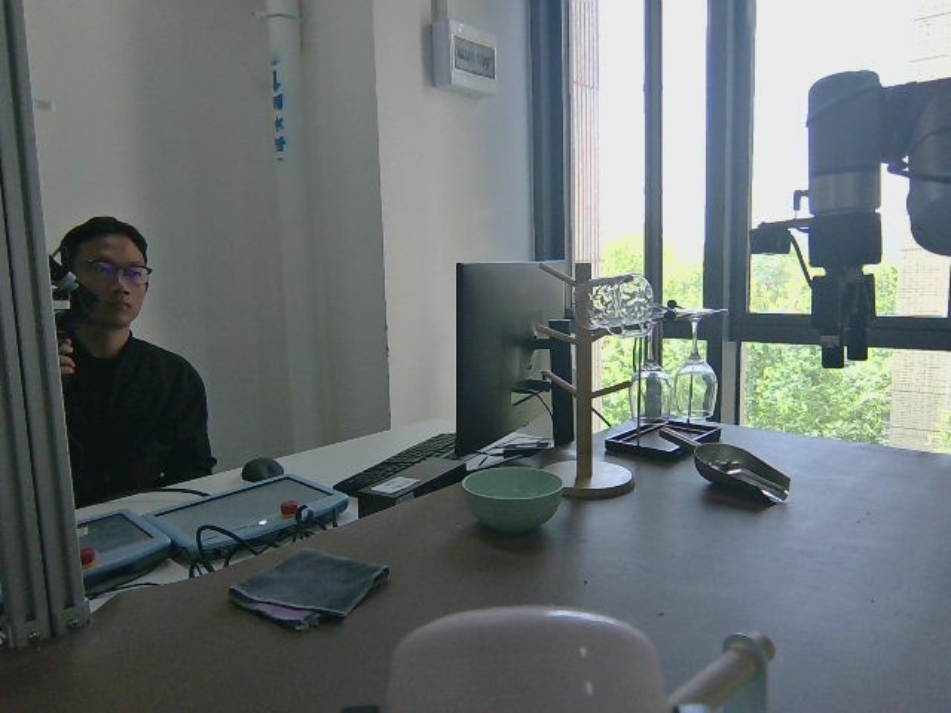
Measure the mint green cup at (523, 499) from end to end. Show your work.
Real size ≈ 11.8 cm
Endpoints: (467, 499), (560, 499)
Size in pixels = 560 - 467 = 93 px
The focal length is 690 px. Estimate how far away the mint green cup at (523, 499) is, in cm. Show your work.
Depth = focal length * real size / size in pixels = 690 * 11.8 / 93 = 87.5 cm
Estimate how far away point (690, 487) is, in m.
1.05
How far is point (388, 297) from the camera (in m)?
2.62
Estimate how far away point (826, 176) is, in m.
0.71
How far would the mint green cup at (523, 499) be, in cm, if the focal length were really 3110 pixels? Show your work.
Depth = focal length * real size / size in pixels = 3110 * 11.8 / 93 = 394.6 cm
